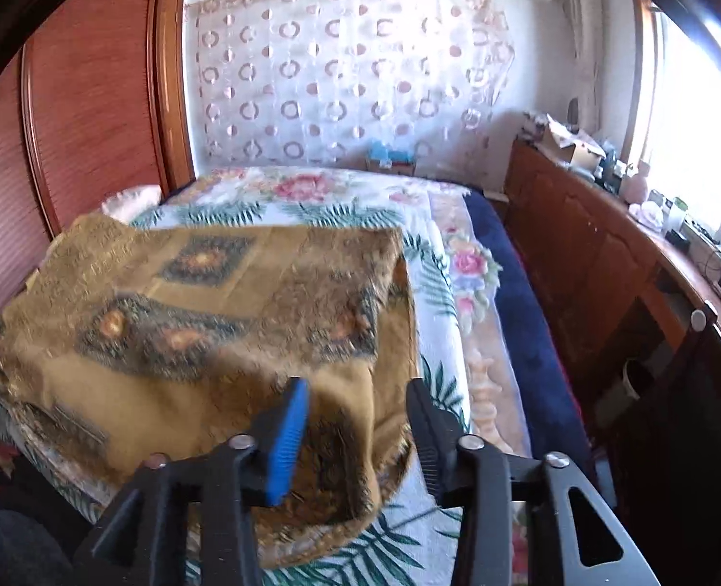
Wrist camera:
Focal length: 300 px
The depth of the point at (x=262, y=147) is 191 cm.
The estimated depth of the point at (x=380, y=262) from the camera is 30 cm.
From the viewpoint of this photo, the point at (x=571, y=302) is 112 cm away.
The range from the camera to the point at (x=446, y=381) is 22 cm.
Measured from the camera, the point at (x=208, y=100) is 167 cm away.
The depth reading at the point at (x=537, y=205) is 145 cm.
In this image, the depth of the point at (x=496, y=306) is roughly 70 cm.
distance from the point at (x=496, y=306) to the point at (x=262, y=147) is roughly 192 cm
